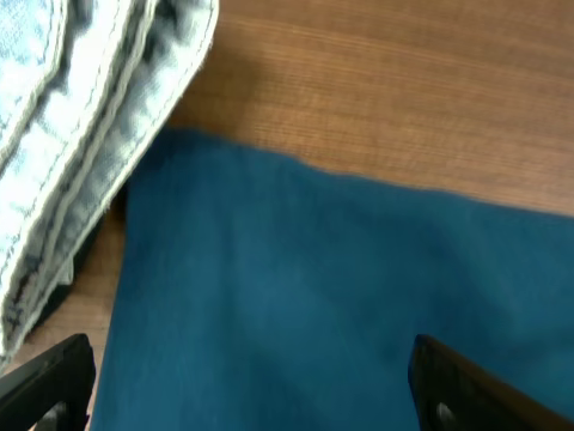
How far does the camera sit from the blue fabric at x=298, y=265, in centimeters? Leave out the unit.
Answer: 19.8
Would the gripper have to move left or right to meet the blue fabric at x=298, y=265?
Answer: right
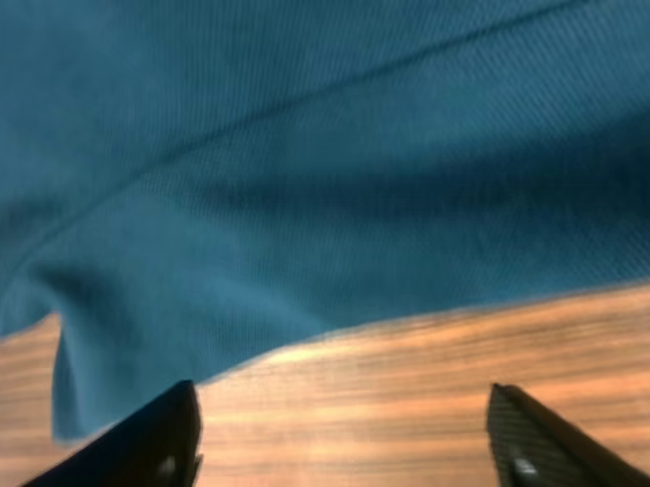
How far does the camera sit from the blue fabric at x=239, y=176, in centimeters? Leave out the unit.
Answer: 12.1
Would the gripper have to move left or right to meet the blue fabric?
Answer: left
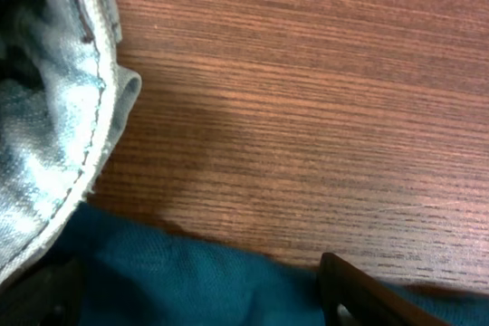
How far does the camera sit from the blue fabric at x=167, y=280, in centimeters? Leave out the unit.
Answer: 10.5
Would the gripper have to move left or right to meet the blue fabric at x=167, y=280?
Answer: left
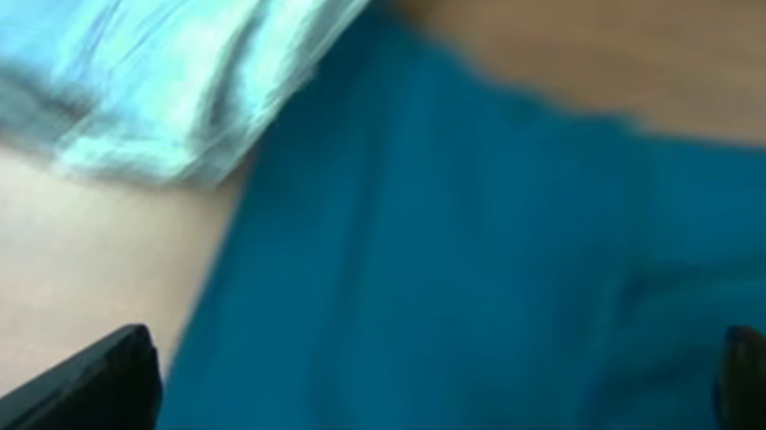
How far does the camera sit from the blue fabric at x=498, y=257, in centimeters? Leave out the unit.
Answer: 30.0
Would the gripper have to move left or right to meet the blue fabric?
Answer: right
